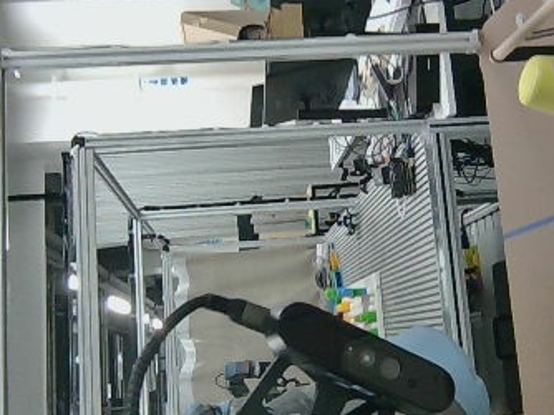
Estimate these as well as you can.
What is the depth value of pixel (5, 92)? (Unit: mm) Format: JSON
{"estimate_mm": 1465}
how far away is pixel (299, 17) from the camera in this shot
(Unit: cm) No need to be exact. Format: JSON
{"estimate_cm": 227}
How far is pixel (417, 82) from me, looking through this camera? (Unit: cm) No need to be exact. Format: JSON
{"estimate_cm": 212}
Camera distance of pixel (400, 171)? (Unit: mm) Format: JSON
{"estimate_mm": 2313}
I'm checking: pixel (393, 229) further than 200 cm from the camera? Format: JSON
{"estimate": true}
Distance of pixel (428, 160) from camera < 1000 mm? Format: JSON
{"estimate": false}
